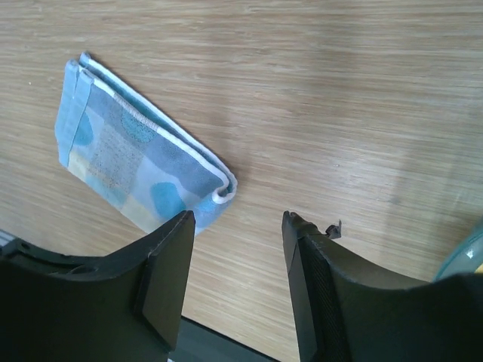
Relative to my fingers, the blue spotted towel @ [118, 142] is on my left.
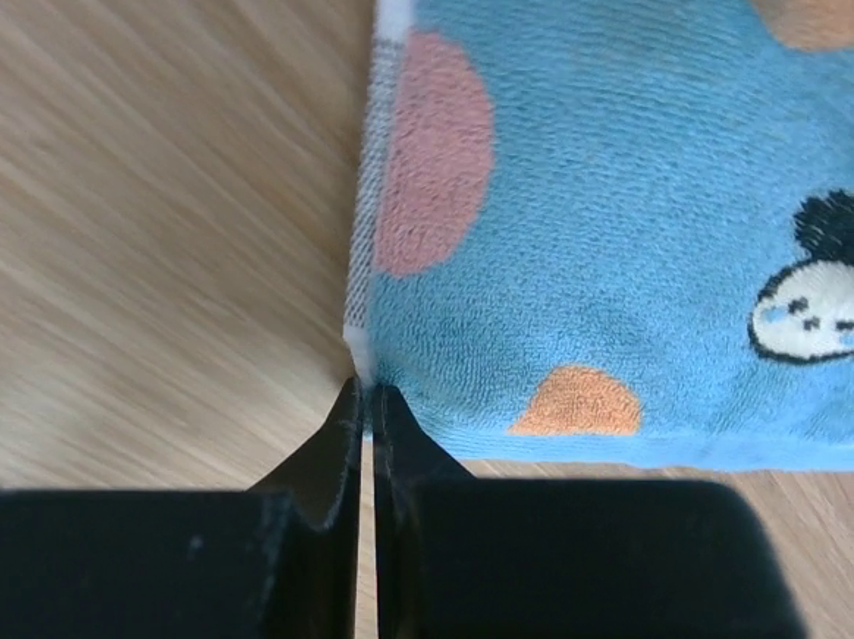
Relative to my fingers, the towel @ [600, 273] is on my right.
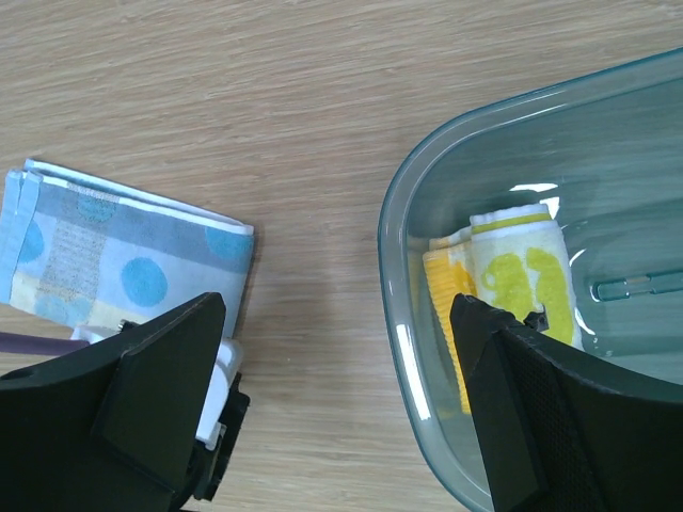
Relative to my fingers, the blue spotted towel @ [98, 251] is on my left.
